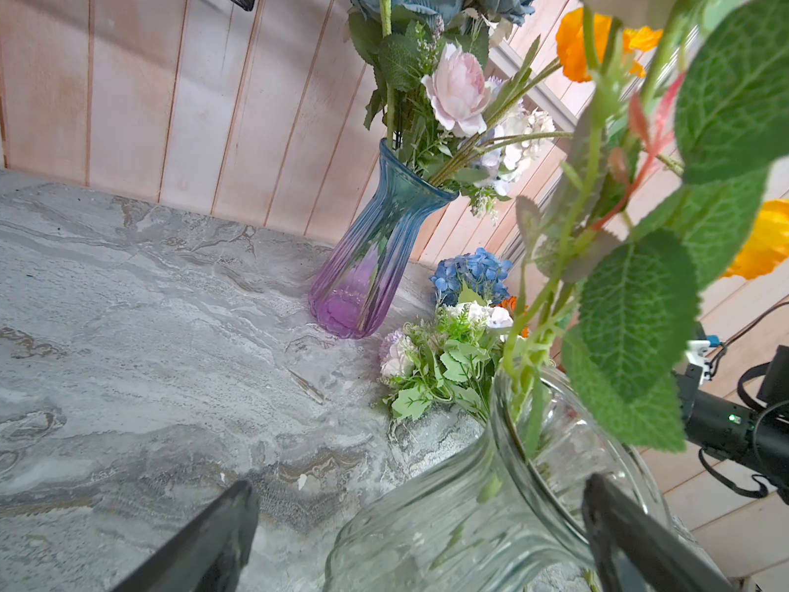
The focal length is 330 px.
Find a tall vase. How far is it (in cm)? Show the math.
Pixel: (363, 270)
Edge pixels: (324, 328), (416, 174)
Size in pixels = √((416 - 324)² + (328 - 174)²) = 179 px
Real size ≈ 20.8 cm
Depth = focal length × real size / size in pixels = 330 × 20.8 / 179 = 38.3 cm
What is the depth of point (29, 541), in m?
0.187
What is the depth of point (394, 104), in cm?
32.2
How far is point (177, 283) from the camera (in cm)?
35.9
